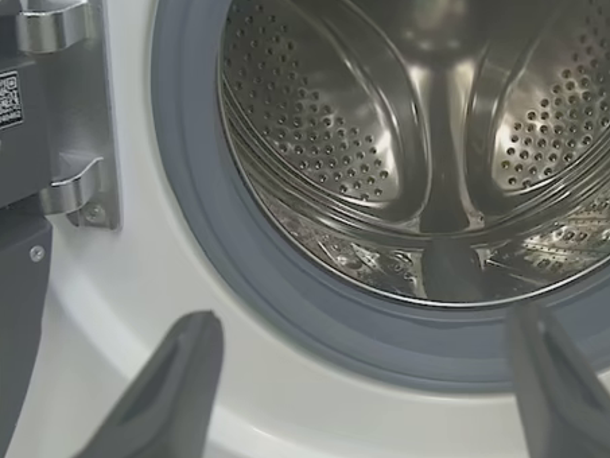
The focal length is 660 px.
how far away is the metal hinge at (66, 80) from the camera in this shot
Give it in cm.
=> 29.4 cm.
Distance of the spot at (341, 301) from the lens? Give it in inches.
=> 15.1 in.
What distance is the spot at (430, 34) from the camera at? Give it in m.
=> 0.585 m.
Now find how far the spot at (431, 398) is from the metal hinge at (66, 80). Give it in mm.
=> 260 mm.
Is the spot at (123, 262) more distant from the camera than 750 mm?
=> Nope.
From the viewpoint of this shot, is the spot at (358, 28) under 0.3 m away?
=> Nope.
